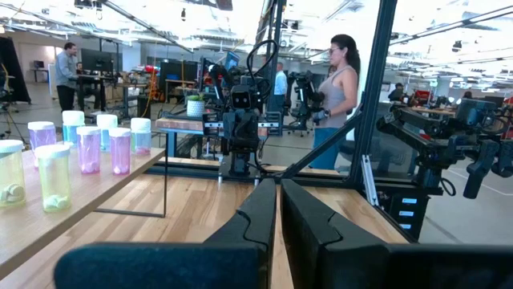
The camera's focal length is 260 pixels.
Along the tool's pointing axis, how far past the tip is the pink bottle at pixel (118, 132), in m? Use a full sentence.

The along-axis distance from the fingertips to the pink bottle at pixel (118, 132) works out to 0.226 meters.

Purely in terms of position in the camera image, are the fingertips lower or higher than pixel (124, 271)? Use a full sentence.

The fingertips are higher in the camera image.

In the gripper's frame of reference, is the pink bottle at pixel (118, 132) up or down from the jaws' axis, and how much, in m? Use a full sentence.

The up/down offset of the pink bottle at pixel (118, 132) from the tool axis, in the end effector's frame, is 0.043 meters down.

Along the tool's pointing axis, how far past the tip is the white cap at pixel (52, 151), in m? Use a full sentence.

The along-axis distance from the fingertips to the white cap at pixel (52, 151) works out to 0.134 meters.

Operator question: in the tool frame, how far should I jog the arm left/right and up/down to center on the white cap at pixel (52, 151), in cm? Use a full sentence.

The alignment correction needed for the white cap at pixel (52, 151) in the gripper's own frame is 20.9 centimeters to the left and 3.3 centimeters down.

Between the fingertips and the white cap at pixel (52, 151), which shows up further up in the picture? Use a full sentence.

In the picture, the white cap at pixel (52, 151) appears further up.

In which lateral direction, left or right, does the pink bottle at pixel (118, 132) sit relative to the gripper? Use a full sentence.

With respect to the fingers, the pink bottle at pixel (118, 132) is located on the left.

